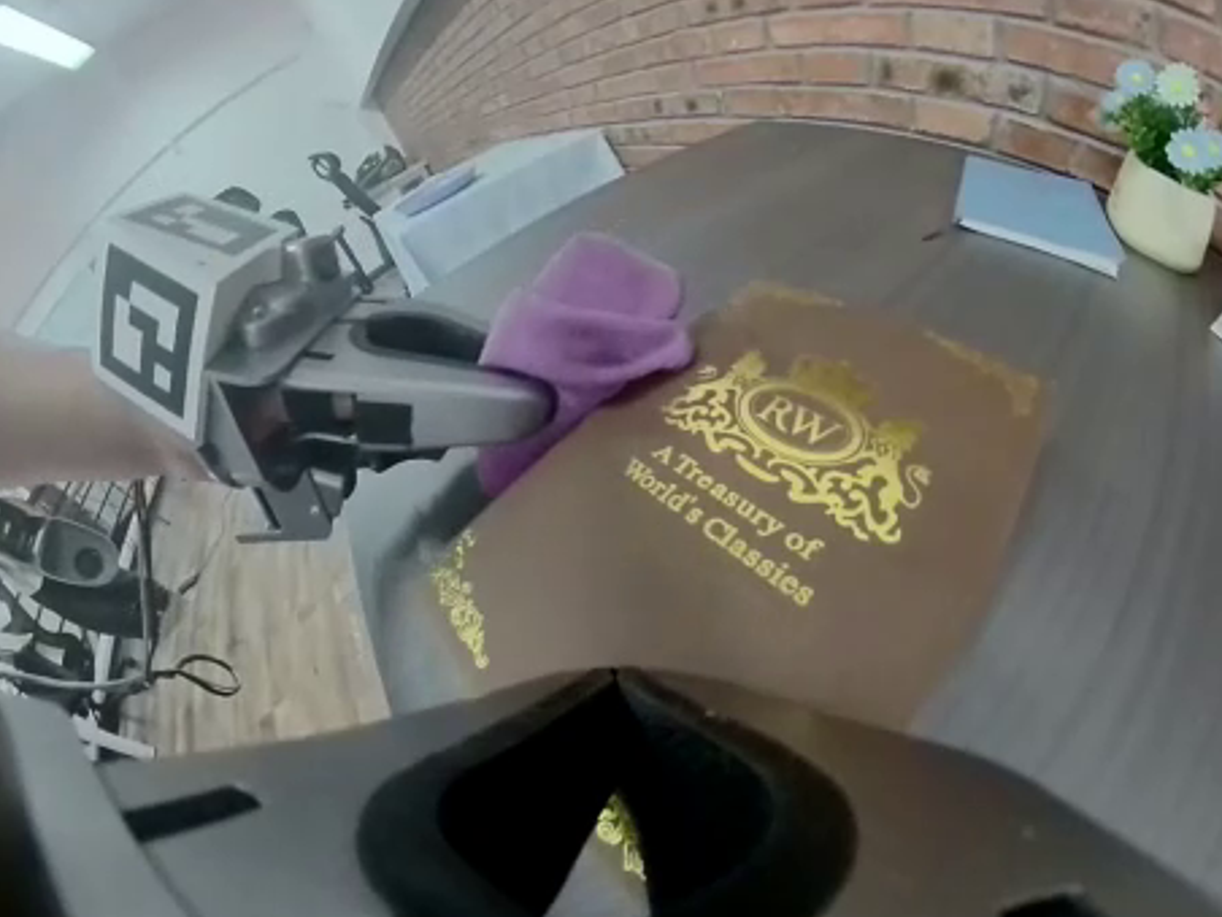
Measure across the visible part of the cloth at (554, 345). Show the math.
Physical size ≈ 5.7 cm
Endpoints: (519, 293), (598, 409)
Size in pixels = √((598 - 519)² + (409 - 293)²) = 140 px
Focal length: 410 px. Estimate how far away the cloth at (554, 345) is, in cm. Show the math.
Depth = focal length · physical size / size in pixels = 410 · 5.7 / 140 = 16.7 cm
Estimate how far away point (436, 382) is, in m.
0.141
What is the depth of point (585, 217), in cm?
46.1
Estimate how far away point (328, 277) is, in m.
0.148
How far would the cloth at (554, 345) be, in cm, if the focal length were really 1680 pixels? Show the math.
Depth = focal length · physical size / size in pixels = 1680 · 5.7 / 140 = 68.4 cm
